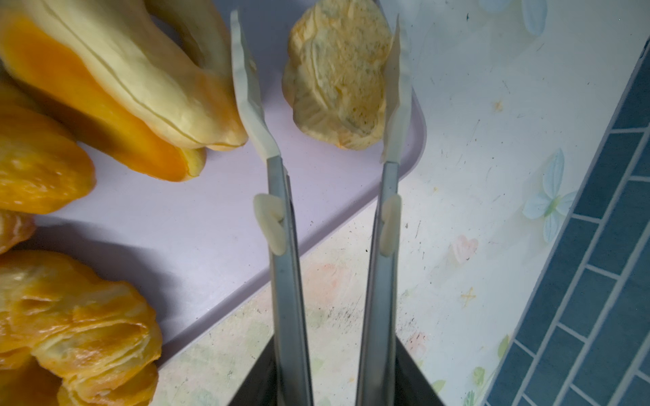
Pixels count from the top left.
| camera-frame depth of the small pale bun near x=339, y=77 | 0.121 meters |
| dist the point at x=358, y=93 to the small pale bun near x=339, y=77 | 0.013 meters |
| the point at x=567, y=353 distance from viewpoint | 0.338 meters |
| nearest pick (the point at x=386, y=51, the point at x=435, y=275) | the point at x=386, y=51 |
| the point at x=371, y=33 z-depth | 0.124 meters |
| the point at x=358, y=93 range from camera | 0.126 meters |
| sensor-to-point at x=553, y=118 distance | 0.258 meters |
